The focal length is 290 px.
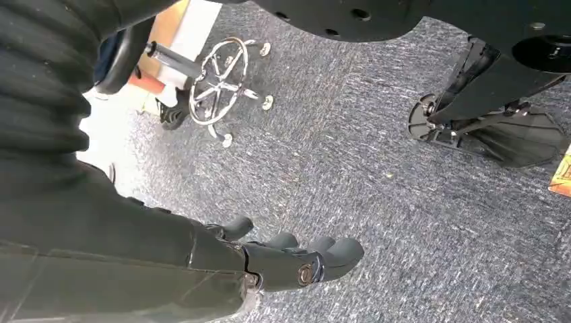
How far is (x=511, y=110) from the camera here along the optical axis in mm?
329

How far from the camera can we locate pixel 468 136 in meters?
0.555
